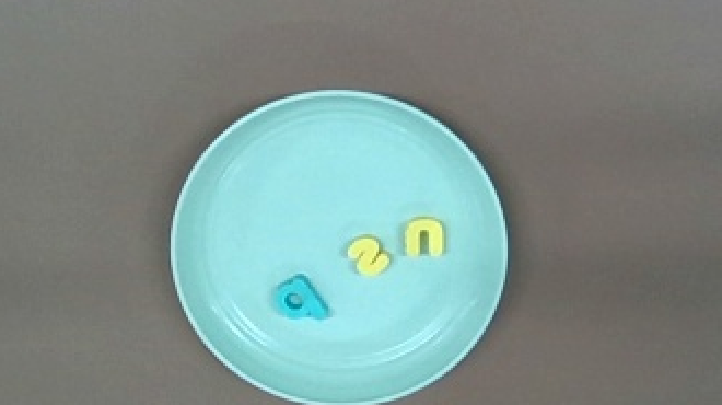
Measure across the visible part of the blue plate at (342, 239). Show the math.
Real span: about 19.6 cm
Edges: (171, 248), (506, 248)
Span in pixels = 506 - 171 = 335 px
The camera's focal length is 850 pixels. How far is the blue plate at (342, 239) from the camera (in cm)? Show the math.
Depth = focal length * real span / span in pixels = 850 * 19.6 / 335 = 49.7 cm
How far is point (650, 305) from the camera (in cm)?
53.8
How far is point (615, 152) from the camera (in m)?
0.508
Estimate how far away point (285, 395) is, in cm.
52.1
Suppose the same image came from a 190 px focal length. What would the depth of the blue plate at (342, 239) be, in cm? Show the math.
Depth = focal length * real span / span in pixels = 190 * 19.6 / 335 = 11.1 cm
